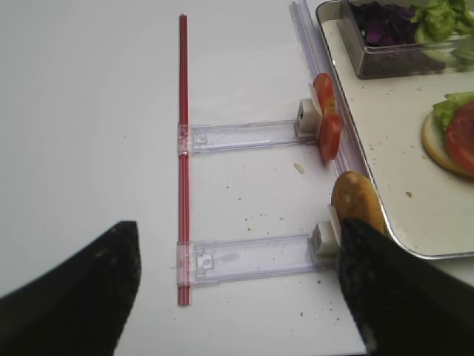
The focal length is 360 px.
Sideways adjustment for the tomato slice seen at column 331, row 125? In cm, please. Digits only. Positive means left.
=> -9.1
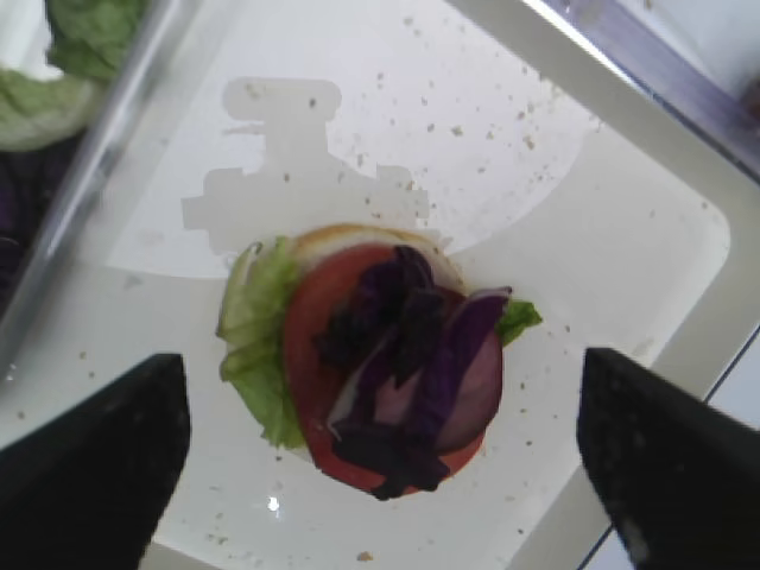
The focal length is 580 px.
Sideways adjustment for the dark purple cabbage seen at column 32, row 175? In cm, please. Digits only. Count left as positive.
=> +11.1
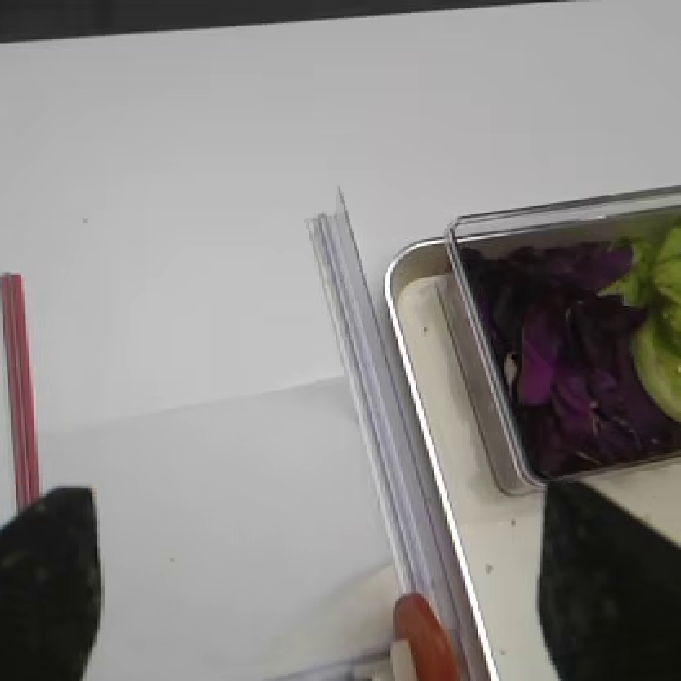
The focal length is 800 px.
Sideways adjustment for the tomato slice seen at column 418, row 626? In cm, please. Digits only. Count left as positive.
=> -4.0
